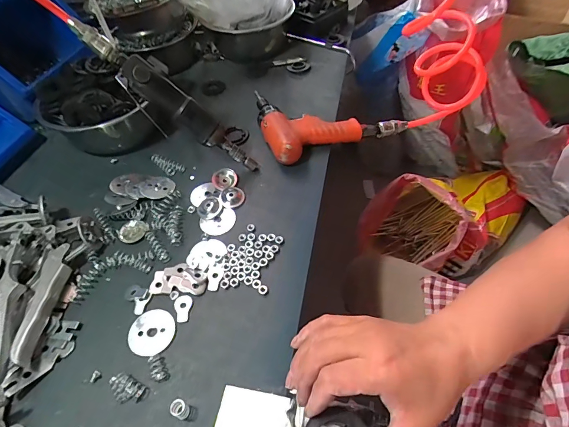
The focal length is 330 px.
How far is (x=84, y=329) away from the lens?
35.4cm

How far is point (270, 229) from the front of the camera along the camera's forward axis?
1.370 ft

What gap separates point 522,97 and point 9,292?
1249mm

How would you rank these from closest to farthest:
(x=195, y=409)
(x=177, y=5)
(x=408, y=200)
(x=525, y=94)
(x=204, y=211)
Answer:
(x=195, y=409)
(x=204, y=211)
(x=177, y=5)
(x=525, y=94)
(x=408, y=200)

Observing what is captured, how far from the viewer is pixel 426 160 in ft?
4.158

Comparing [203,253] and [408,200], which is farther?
[408,200]

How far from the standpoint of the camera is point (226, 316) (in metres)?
0.356

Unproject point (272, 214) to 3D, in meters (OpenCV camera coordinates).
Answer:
(-0.015, 0.002, 0.435)

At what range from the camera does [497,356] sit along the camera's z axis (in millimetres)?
260

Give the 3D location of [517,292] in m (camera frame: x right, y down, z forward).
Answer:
(0.200, 0.068, 0.287)

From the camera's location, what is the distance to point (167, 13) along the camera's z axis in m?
0.600

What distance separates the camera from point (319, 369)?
239 millimetres

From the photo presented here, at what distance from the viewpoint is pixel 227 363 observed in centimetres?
32.6

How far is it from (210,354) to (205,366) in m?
0.012

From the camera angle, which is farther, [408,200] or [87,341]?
[408,200]

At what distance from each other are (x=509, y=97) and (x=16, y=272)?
3.980 ft

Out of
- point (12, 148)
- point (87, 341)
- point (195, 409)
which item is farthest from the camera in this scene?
point (12, 148)

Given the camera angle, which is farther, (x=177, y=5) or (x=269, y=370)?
(x=177, y=5)

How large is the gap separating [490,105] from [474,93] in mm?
642

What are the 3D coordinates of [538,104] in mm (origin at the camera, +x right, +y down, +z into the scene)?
(721, -309, 950)

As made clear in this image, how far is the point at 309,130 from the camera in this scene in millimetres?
488

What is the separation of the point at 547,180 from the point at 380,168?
20.10 inches

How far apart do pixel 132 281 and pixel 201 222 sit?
0.106m
